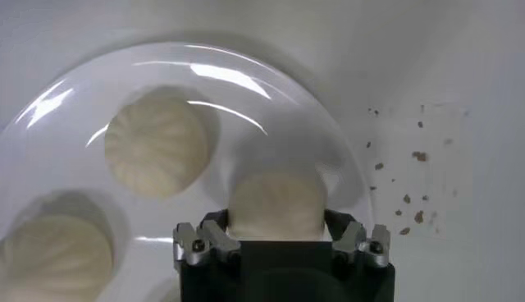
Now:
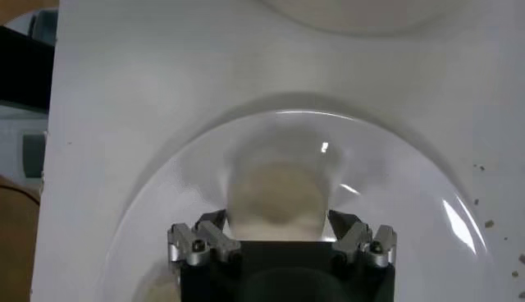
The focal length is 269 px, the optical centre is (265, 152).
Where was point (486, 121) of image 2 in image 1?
[383, 66]
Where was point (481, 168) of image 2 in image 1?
[376, 112]
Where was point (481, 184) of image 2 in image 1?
[373, 127]
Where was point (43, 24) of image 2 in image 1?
out of view
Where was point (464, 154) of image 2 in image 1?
[359, 98]
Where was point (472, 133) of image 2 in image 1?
[368, 77]
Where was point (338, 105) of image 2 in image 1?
[235, 45]
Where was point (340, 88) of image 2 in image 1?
[238, 27]
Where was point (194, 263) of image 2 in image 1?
on the gripper
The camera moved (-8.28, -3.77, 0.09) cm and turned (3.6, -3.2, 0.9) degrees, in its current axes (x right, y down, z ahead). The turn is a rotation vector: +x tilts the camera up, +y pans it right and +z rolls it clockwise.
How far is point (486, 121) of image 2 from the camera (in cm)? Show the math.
Match in image 1: (383, 66)
Lens distortion: small
Corrected for the turn = (383, 66) rotated by (-3.6, 3.2, -0.9) degrees = (398, 80)
Shift in x = 398 − 486 = -88 px
Pixels from centre = 398 − 265 = 133 px
Depth = (focal length × move right − pixels from centre × move ahead) / shift = (269 × (-8.28) − 133 × 0.09) / (-88) = (-2227.32 − 11.97) / (-88) = -2239.29 / (-88) = 25.4 cm
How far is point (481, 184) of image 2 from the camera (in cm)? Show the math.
Match in image 1: (373, 127)
Lens distortion: small
Corrected for the turn = (373, 127) rotated by (-3.6, 3.2, -0.9) degrees = (390, 142)
Shift in x = 390 − 481 = -91 px
Pixels from centre = 390 − 265 = 125 px
Depth = (focal length × move right − pixels from centre × move ahead) / shift = (269 × (-8.28) − 125 × 0.09) / (-91) = (-2227.32 − 11.25) / (-91) = -2238.57 / (-91) = 24.6 cm
